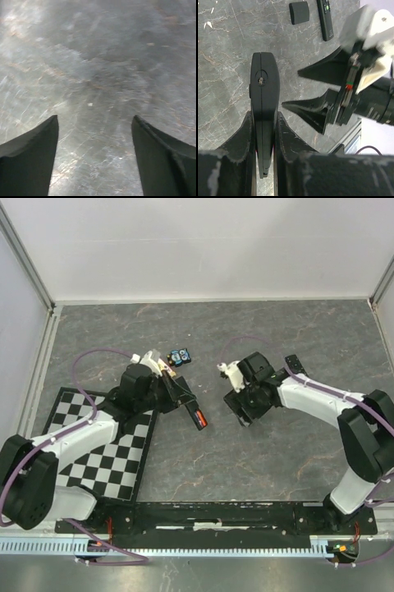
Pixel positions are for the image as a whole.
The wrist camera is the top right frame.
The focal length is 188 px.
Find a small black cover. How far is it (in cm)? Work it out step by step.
Pixel: (298, 12)
Edges: (298, 1), (301, 22)
Size in pixels = sqrt((301 - 298)^2 + (22 - 1)^2) = 21 px
True size: about 3.9 cm
Distance from the camera = focal length * true size / size in pixels = 188 * 3.9 / 21 = 34.9 cm
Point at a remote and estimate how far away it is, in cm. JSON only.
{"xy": [264, 79], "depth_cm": 9.2}
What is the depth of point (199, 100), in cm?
22.3
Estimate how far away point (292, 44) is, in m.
0.354
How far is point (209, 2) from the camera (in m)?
0.221
